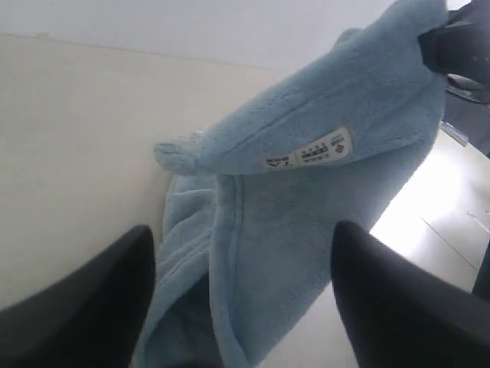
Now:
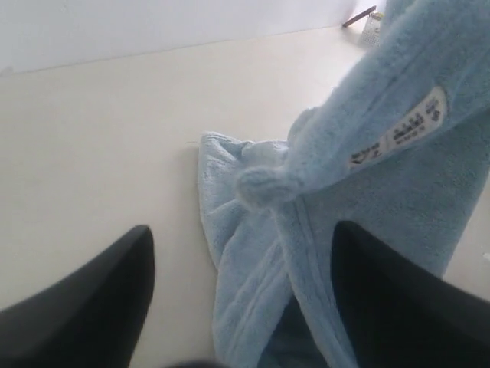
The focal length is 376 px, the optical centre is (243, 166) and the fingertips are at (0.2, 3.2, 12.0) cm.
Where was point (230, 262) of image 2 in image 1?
[177, 235]
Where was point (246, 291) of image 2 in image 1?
[179, 254]
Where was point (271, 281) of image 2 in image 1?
[202, 249]
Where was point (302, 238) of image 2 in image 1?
[232, 216]
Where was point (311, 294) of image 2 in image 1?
[222, 260]
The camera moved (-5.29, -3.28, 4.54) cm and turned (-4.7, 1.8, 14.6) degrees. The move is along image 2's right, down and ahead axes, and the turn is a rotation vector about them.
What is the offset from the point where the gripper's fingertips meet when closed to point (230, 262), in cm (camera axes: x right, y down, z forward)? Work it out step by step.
Same point in image 1: (177, 235)
Lens distortion: small
With the camera's turn undone = (177, 235) rotated by (4.7, -1.8, -14.6) degrees = (181, 220)
Disparity in x = 181 - 230 = -49 px
Pixels from centre = 181 - 243 = -62 px
Depth = (focal length · move right - pixels from centre · move ahead) / disparity = (376 · (-5.29) - (-62) · 4.54) / (-49) = (-1989.04 - (-281.48)) / (-49) = -1707.56 / (-49) = 34.8 cm
Right of the camera = (x - centre x) · depth / focal length = (230 - 243) · 34.8 / 376 = -1.2 cm
Down from the camera = (y - centre y) · depth / focal length = (262 - 166) · 34.8 / 376 = 8.9 cm
Offset = (right, down, depth) - fingertips = (-1.2, 8.9, 34.8) - (0.2, 3.2, 12.0) = (-1.4, 5.7, 22.8) cm
Between the fingers? no
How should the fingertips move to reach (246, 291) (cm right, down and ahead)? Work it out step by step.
Same point in image 1: (179, 254)
Lens distortion: small
With the camera's turn undone = (179, 254) rotated by (4.7, -1.8, -14.6) degrees = (188, 237)
Disparity in x = 188 - 246 = -58 px
Pixels from centre = 188 - 243 = -55 px
Depth = (focal length · move right - pixels from centre · move ahead) / disparity = (376 · (-5.29) - (-55) · 4.54) / (-58) = (-1989.04 - (-249.7)) / (-58) = -1739.34 / (-58) = 30.0 cm
Right of the camera = (x - centre x) · depth / focal length = (246 - 243) · 30.0 / 376 = 0.2 cm
Down from the camera = (y - centre y) · depth / focal length = (291 - 166) · 30.0 / 376 = 10.0 cm
Offset = (right, down, depth) - fingertips = (0.2, 10.0, 30.0) - (0.2, 3.2, 12.0) = (0.0, 6.8, 18.0) cm
Between the fingers? no
